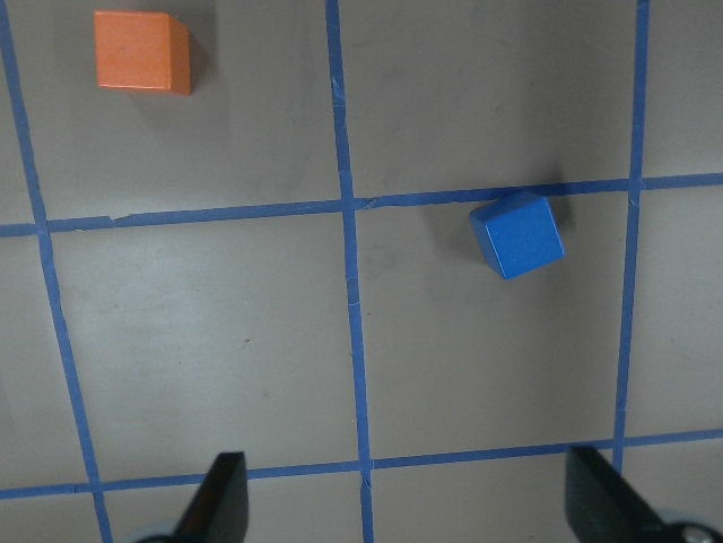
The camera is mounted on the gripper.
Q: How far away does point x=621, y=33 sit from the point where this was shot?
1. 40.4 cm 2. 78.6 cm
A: 1
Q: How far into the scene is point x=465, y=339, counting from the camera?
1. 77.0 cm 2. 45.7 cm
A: 2
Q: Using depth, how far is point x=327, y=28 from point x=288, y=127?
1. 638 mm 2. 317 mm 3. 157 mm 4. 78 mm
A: 4
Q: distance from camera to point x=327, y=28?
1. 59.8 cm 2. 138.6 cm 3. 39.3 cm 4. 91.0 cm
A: 3
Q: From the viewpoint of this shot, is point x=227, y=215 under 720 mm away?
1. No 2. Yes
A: 2
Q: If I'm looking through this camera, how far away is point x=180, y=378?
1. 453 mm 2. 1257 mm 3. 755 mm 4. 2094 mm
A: 1
